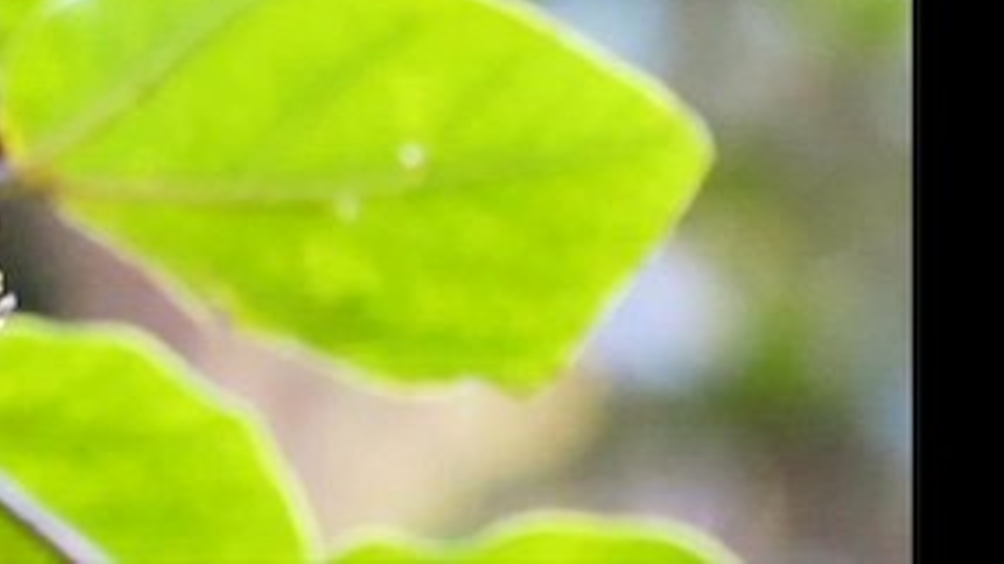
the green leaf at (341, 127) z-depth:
82.1 centimeters
